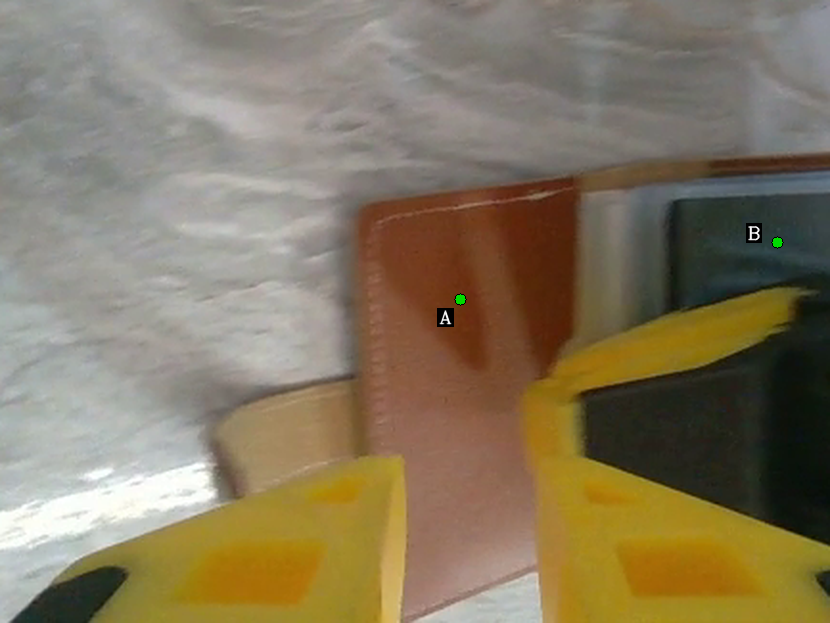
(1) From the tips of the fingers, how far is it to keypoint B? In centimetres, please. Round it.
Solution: Around 14cm
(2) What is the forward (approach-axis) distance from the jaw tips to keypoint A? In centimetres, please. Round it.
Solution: Around 8cm
